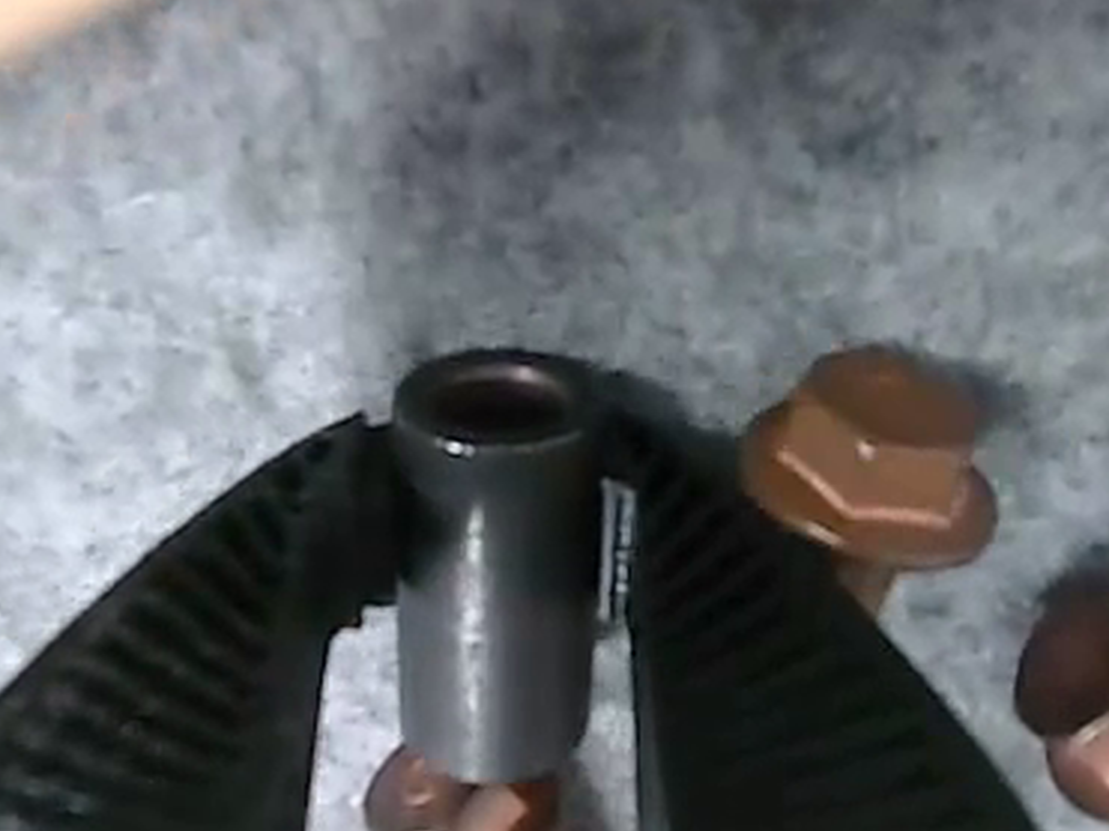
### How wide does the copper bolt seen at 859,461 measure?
0.7 inches

